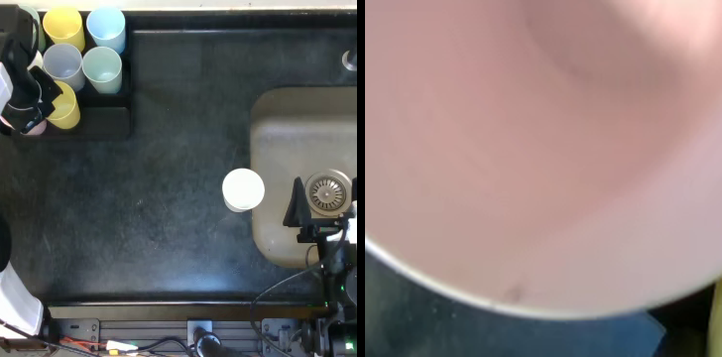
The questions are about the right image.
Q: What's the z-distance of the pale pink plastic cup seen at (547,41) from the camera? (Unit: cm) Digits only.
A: 12.8
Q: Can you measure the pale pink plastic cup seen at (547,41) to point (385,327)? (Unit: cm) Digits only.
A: 12.1
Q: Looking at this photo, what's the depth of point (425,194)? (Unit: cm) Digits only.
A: 9.9
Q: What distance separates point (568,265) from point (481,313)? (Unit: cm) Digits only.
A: 11.4
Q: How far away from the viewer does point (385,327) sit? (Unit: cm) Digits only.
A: 21.0
